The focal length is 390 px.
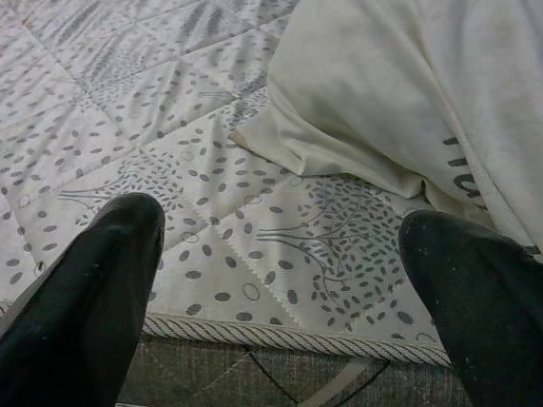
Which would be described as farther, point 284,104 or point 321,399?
point 284,104

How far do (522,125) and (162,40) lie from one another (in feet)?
1.18

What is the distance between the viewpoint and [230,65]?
0.37m

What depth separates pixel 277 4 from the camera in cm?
44.9

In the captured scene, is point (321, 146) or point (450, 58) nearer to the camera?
point (450, 58)

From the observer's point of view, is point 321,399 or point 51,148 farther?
point 51,148

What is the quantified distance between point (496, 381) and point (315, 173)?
208mm

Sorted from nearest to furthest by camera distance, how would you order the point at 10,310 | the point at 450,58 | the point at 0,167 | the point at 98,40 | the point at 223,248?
the point at 10,310 → the point at 450,58 → the point at 223,248 → the point at 0,167 → the point at 98,40

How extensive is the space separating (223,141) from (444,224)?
0.23 m

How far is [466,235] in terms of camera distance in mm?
77

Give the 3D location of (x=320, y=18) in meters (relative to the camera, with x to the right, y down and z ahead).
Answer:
(0.030, -0.113, 0.236)

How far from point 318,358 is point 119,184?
0.580 ft

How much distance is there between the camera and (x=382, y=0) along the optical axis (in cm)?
20.2

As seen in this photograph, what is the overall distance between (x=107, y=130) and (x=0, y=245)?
4.61 inches

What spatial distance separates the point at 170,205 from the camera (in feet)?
0.84

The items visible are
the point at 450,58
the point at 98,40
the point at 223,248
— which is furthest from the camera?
the point at 98,40

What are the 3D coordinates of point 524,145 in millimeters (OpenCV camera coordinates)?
(99, -23, 153)

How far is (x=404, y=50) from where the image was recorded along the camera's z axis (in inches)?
7.63

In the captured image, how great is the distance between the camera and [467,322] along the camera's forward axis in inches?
2.99

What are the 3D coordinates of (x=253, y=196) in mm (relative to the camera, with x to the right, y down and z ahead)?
(-12, -5, 260)

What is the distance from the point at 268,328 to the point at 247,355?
1.7 cm

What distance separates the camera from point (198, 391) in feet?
0.70

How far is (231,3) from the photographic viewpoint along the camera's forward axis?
0.46 m
